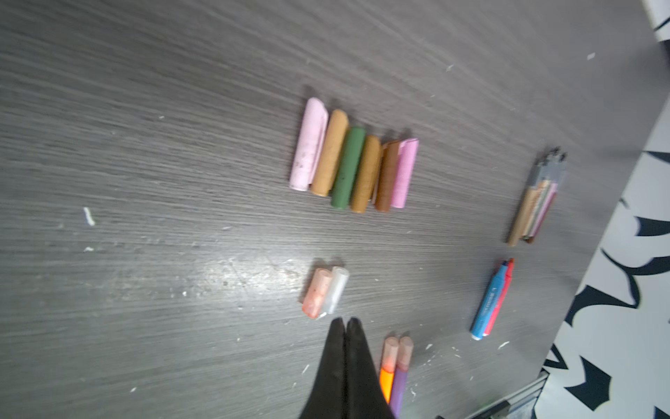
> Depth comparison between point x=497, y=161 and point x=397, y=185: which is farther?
The more distant is point x=497, y=161.
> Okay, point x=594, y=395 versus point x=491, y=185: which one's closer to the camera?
Point x=491, y=185, it seems.
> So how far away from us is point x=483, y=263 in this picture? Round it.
It's about 33 centimeters away.
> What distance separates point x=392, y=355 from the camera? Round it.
The camera is 27 centimeters from point x=392, y=355.
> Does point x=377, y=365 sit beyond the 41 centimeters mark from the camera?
No
